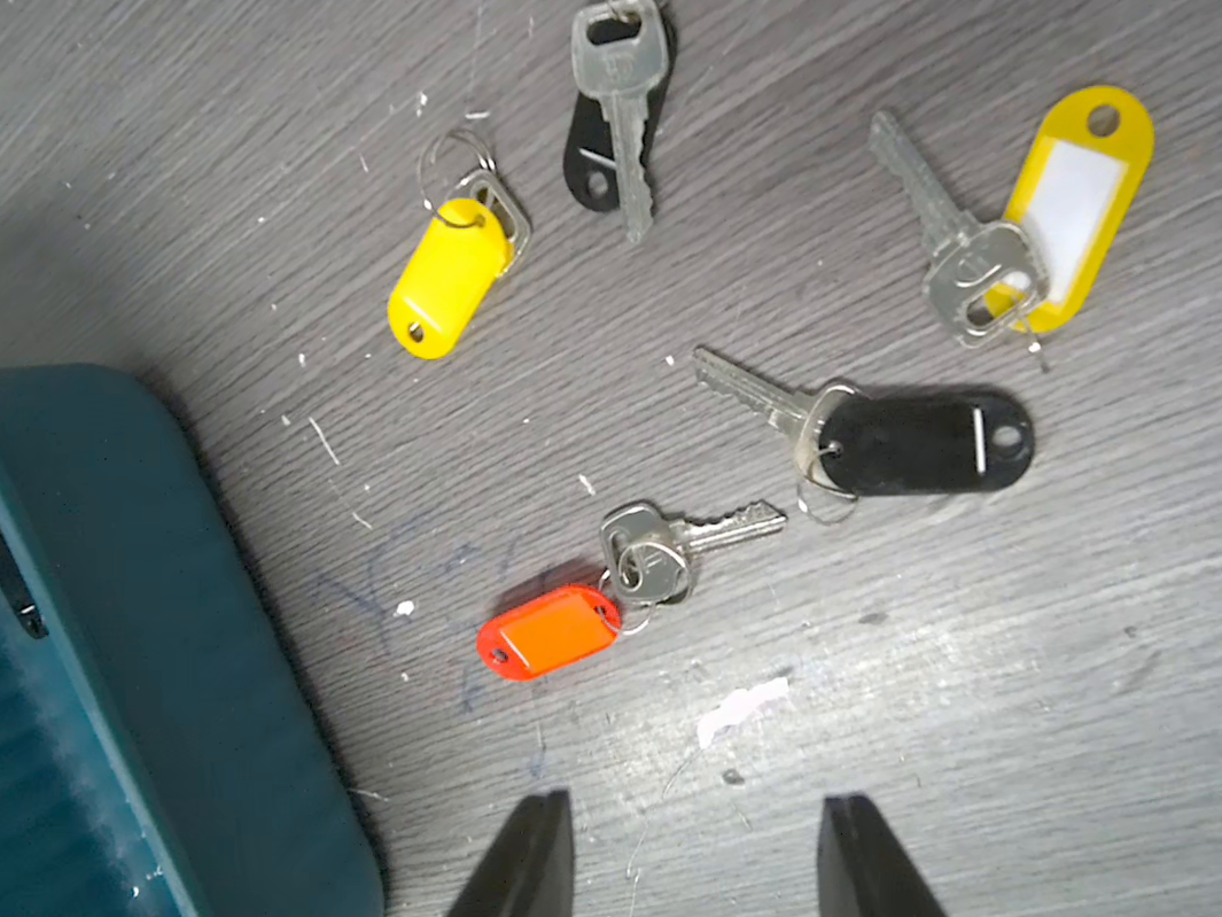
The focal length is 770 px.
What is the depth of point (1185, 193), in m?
0.159
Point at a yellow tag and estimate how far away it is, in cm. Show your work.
Location: (1066, 206)
Edge pixels: (1017, 185), (1116, 230)
Span in the image = √((1116 − 1017)² + (230 − 185)²) = 109 px
True span ≈ 2.2 cm
Depth = focal length × true span / span in the image = 770 × 2.2 / 109 = 15.5 cm
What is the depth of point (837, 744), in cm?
21.0
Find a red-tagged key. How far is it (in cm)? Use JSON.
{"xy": [561, 627], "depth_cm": 22.7}
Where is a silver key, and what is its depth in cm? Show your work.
Location: (982, 254)
Edge pixels: (877, 112), (1012, 324)
Span in the image = √((1012 − 877)² + (324 − 112)²) = 251 px
True span ≈ 5.4 cm
Depth = focal length × true span / span in the image = 770 × 5.4 / 251 = 16.6 cm
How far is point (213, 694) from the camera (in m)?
0.230
